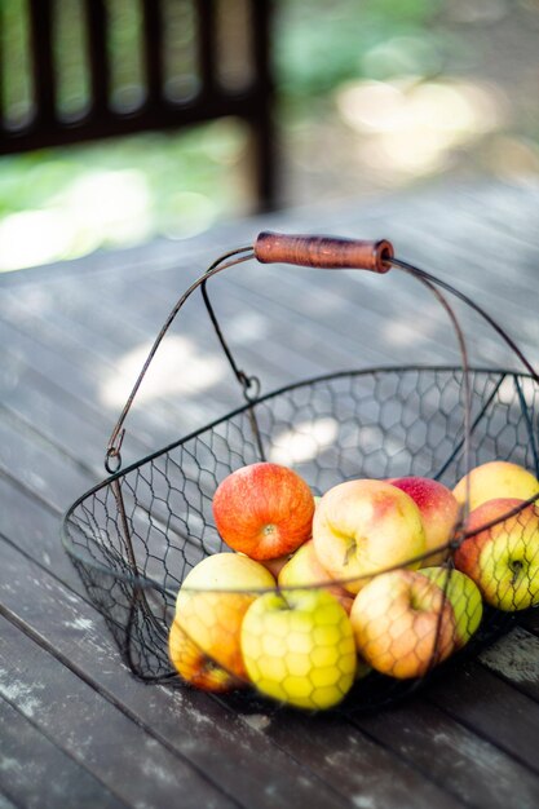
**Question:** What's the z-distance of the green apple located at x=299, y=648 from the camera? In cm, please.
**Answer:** About 100.1 centimetres

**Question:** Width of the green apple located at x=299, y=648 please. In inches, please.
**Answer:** About 2.7 inches

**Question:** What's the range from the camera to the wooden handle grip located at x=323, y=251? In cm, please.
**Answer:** About 105.5 centimetres

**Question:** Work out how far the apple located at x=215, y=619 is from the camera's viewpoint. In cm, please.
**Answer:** About 103.1 centimetres

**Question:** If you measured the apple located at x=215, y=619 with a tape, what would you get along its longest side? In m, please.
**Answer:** About 0.085 metres

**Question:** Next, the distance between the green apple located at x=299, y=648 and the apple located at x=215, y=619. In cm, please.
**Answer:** About 6.1 centimetres

